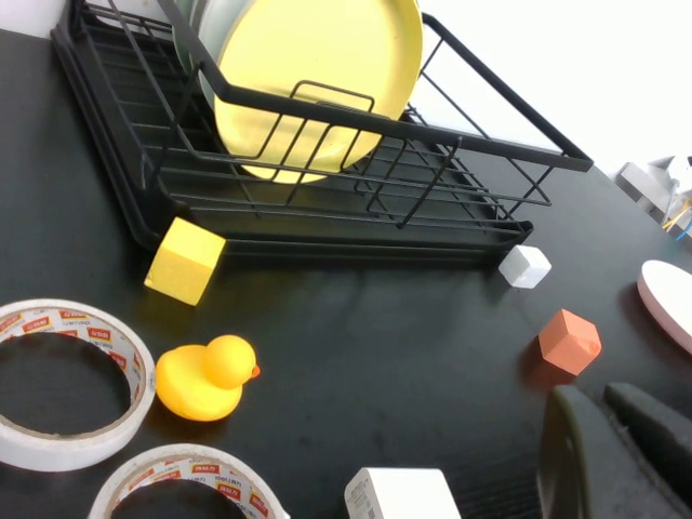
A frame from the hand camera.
Is the plate at 315,65 nearer to the camera than pixel 541,31, or the other way round?
a. the plate at 315,65 b. pixel 541,31
Answer: a. the plate at 315,65
Estimate the camera's range to pixel 378,345.
a. 773 mm b. 485 mm c. 305 mm
Answer: b. 485 mm
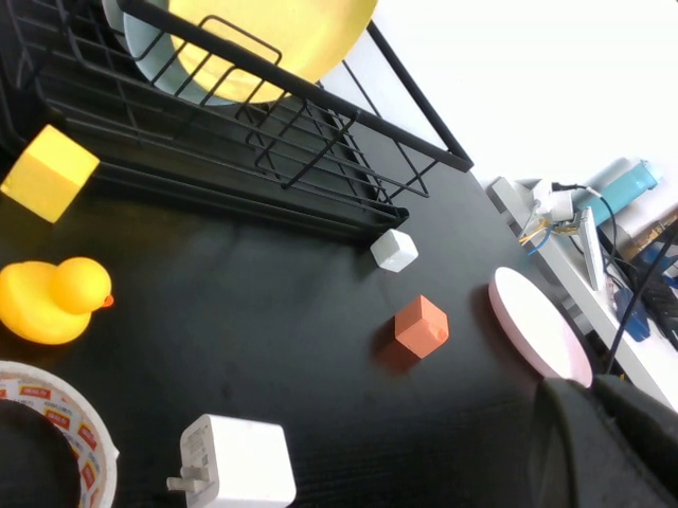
Is the pink plate at 539,323 nearer to the camera than the white charger at 238,464, or the other way round?
a. the white charger b. the pink plate
Answer: a. the white charger
Estimate the camera's range to the pale yellow plate at 277,32.
a. 275 mm b. 551 mm
Answer: b. 551 mm
